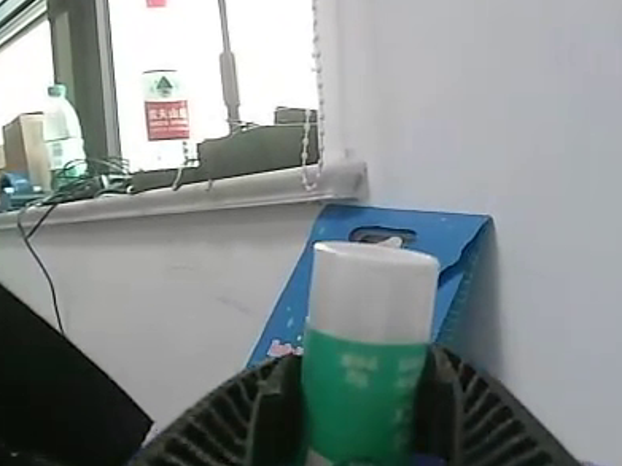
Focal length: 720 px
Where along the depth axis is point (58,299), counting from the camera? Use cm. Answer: 124.6 cm.
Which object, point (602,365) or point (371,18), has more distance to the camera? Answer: Point (371,18).
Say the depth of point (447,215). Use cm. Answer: 53.4 cm.
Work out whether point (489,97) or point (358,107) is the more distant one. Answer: Point (358,107).
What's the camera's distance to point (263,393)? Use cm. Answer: 10.4 cm.
